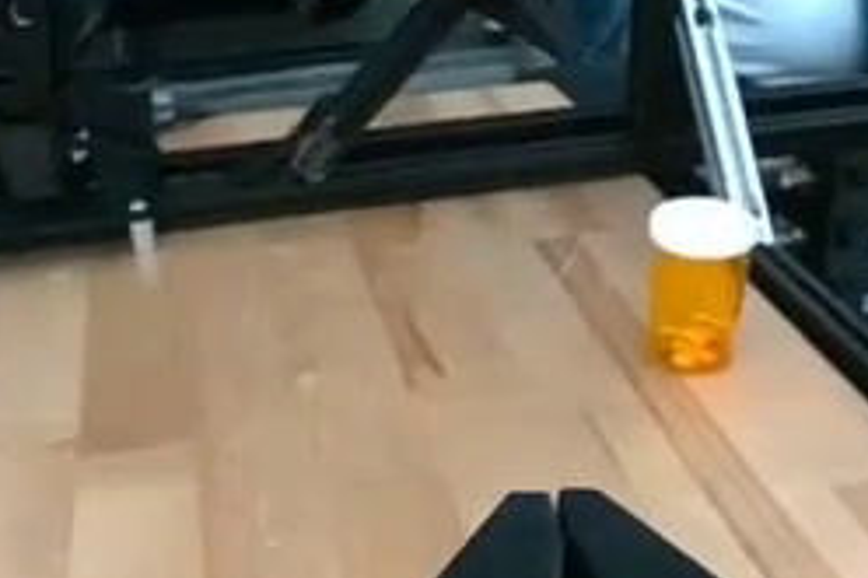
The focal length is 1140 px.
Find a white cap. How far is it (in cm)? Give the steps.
Location: (701, 229)
Edge pixels: (649, 227), (754, 227)
Span in the image = 754 - 649 = 105 px
Physical span: about 4.3 cm
Distance = focal length * physical span / span in the image = 1140 * 4.3 / 105 = 46.7 cm
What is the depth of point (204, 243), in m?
0.618
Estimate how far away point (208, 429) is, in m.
0.473
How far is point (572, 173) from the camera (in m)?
0.677
